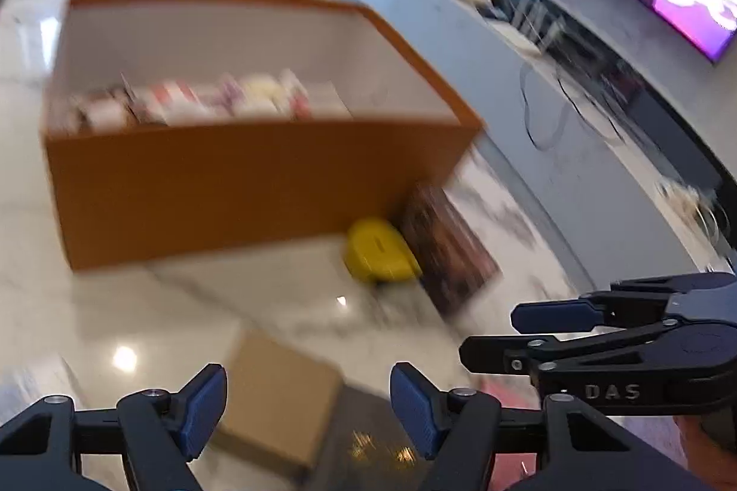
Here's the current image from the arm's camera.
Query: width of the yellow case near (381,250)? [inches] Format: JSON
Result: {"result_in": 2.1}
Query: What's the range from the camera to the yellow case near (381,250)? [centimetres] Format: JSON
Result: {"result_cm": 33.6}
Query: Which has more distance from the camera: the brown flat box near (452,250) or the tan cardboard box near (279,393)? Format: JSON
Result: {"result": "brown flat box"}
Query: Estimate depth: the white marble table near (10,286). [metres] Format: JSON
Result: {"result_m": 0.255}
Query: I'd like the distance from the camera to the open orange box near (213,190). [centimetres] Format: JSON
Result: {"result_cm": 26.2}
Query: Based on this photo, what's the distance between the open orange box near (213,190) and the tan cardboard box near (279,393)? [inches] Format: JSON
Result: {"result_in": 4.9}
